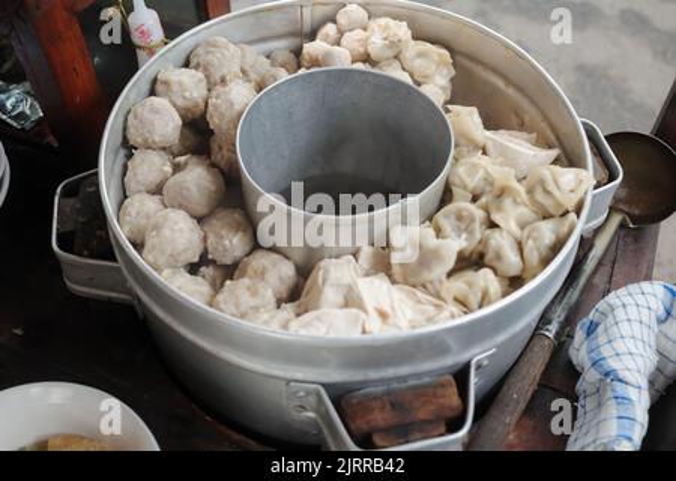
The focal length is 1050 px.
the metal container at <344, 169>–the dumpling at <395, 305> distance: 218 mm
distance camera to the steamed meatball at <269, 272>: 766 mm
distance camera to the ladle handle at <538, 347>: 816 mm
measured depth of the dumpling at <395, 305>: 739 mm
